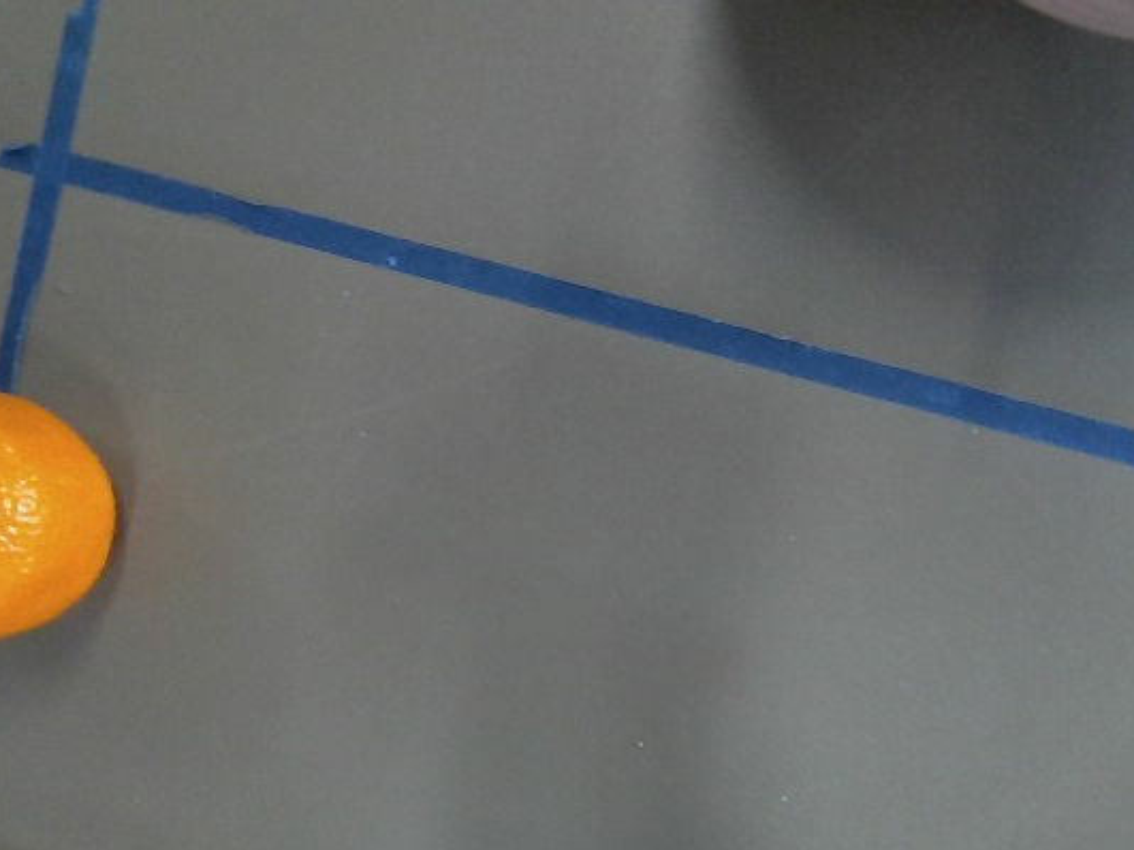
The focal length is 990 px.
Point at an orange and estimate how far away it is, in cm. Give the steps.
Pixel: (45, 496)
Endpoints: (45, 411), (45, 622)
Size in the image = 622 − 411 = 211 px
Real size ≈ 6.4 cm
Distance = focal length × real size / size in the image = 990 × 6.4 / 211 = 30.0 cm
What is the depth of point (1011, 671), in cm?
29.7
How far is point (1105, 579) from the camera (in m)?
0.292
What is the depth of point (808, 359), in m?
0.294
